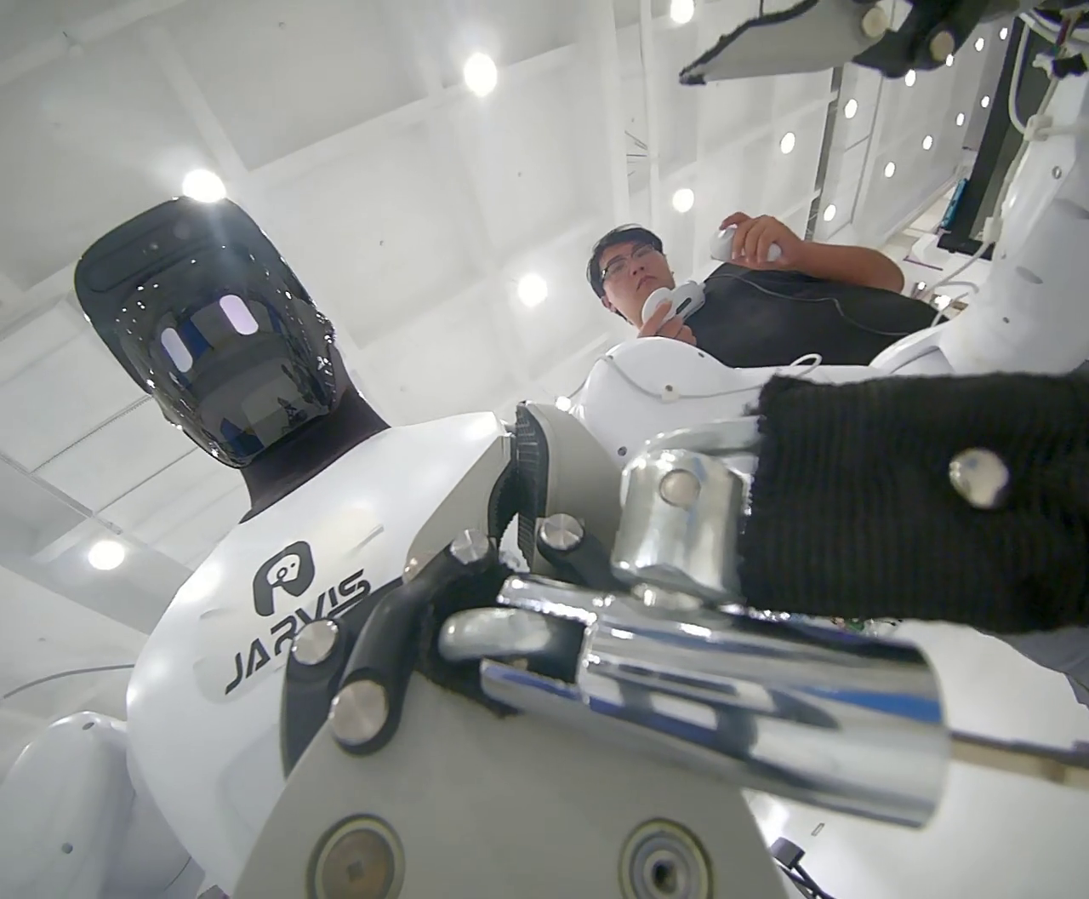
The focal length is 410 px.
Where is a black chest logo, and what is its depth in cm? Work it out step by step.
Location: (284, 578)
Edges: (252, 598), (313, 558)
Span in the image = √((313 - 252)² + (598 - 558)²) = 73 px
Real span ≈ 3.2 cm
Depth = focal length × real span / span in the image = 410 × 3.2 / 73 = 18.0 cm
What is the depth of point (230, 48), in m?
2.415
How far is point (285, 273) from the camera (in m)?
0.345
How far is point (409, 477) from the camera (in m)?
0.233
